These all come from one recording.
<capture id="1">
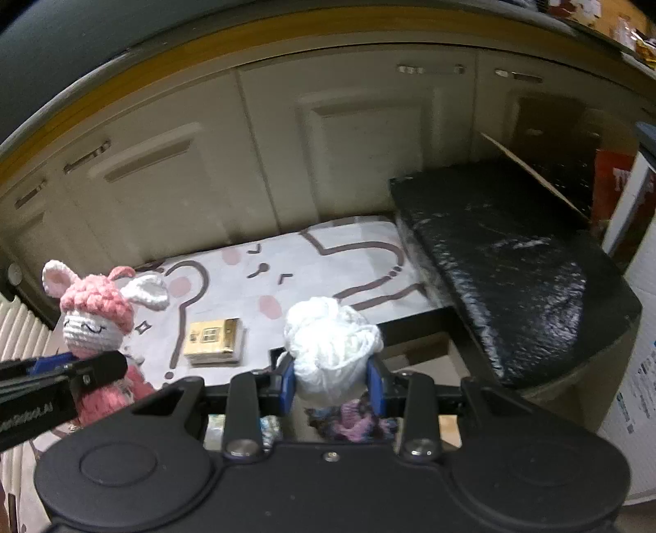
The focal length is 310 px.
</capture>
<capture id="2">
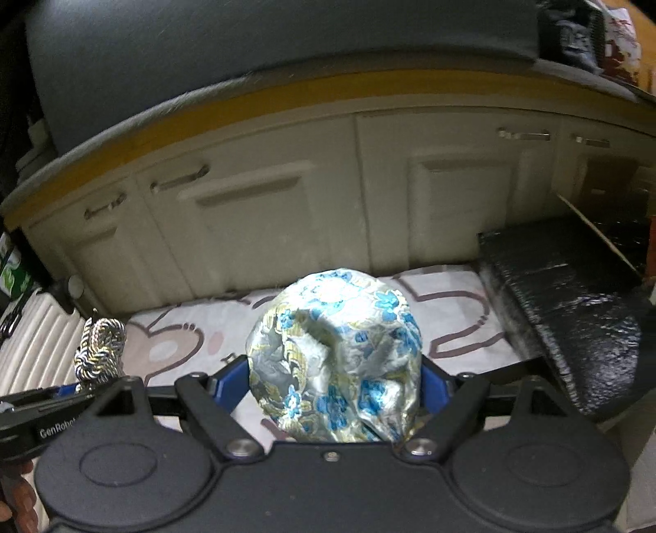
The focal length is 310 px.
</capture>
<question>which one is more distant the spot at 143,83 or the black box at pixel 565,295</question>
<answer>The black box at pixel 565,295.</answer>
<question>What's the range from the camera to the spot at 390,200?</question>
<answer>46.3 centimeters.</answer>
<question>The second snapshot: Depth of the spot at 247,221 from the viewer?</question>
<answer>47.3 centimeters.</answer>
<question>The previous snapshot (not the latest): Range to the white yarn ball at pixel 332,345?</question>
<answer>12.7 centimeters.</answer>
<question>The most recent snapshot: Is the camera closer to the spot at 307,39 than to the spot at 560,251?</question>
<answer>Yep.</answer>
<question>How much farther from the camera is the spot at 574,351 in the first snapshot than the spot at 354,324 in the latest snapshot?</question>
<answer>11.7 centimeters.</answer>
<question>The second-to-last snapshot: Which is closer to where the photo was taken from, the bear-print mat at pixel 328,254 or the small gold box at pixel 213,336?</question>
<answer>The small gold box.</answer>
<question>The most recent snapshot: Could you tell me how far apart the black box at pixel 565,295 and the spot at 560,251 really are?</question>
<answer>10.2 centimeters.</answer>
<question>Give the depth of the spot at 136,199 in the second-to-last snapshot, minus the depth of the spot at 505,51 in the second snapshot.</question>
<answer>16.2 centimeters.</answer>
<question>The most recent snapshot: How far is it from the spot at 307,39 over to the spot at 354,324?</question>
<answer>32.8 centimeters.</answer>
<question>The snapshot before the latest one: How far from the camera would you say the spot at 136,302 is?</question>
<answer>17.7 centimeters.</answer>
